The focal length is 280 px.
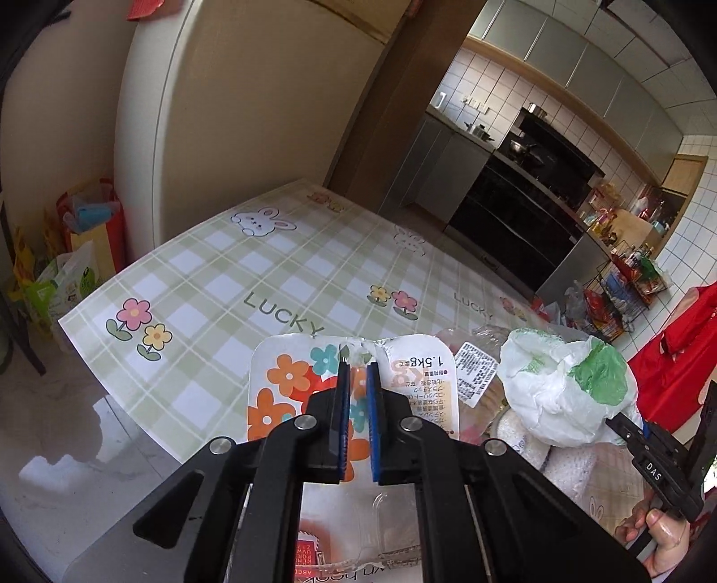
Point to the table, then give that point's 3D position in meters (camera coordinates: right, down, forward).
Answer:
(215,287), at (-0.158, -0.012, 0.280)

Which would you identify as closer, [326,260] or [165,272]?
[165,272]

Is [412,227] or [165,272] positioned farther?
[412,227]

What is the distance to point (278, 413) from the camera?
4.76 inches

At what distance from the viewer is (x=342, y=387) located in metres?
0.100

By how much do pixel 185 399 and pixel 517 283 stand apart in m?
2.263

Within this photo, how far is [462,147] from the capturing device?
168.4 centimetres

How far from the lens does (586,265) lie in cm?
151.1

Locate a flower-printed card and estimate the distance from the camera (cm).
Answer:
(287,386), 12.9 cm

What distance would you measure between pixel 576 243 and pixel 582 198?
58.5cm

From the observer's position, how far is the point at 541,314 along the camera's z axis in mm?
1373

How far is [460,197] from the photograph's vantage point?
1.889m

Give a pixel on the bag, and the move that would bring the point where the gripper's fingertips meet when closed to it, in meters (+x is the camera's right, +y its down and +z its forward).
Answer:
(559, 390), offset (0.181, 0.048, 0.056)

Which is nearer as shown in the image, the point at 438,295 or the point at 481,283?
the point at 438,295

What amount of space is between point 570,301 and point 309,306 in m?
1.783

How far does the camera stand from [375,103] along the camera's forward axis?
1.957 feet

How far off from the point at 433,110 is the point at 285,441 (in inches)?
53.93

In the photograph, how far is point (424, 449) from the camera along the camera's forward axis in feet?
0.223

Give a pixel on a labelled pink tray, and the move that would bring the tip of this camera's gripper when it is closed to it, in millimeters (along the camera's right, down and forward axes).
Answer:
(474, 372), offset (123, 43, 132)

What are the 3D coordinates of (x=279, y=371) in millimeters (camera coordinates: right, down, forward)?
(-39, 37, 132)

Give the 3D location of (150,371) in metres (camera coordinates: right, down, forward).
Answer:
(-0.181, 0.064, 0.187)
